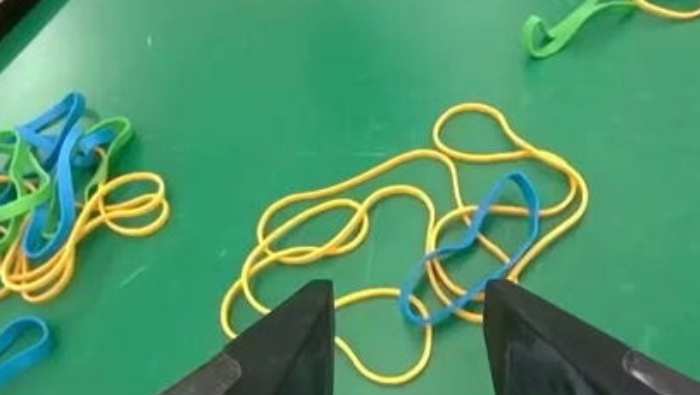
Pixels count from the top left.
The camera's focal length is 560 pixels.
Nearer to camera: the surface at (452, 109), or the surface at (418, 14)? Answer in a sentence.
In the depth comparison of the surface at (452, 109) and the surface at (418, 14), the closer one is the surface at (452, 109).
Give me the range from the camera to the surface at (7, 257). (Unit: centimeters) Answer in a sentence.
The camera is separated from the surface at (7, 257) by 25.0 centimeters.
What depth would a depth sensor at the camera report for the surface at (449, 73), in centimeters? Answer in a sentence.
The range from the camera to the surface at (449, 73) is 28.9 centimeters.
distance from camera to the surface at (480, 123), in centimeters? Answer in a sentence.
The camera depth at the surface at (480, 123) is 26.3 centimeters.
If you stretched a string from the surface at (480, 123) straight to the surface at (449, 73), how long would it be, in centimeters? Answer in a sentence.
A string stretched from the surface at (480, 123) to the surface at (449, 73) would measure 4.0 centimeters.
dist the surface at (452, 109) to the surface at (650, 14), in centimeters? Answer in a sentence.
The Euclidean distance from the surface at (452, 109) to the surface at (650, 14) measures 12.1 centimeters.
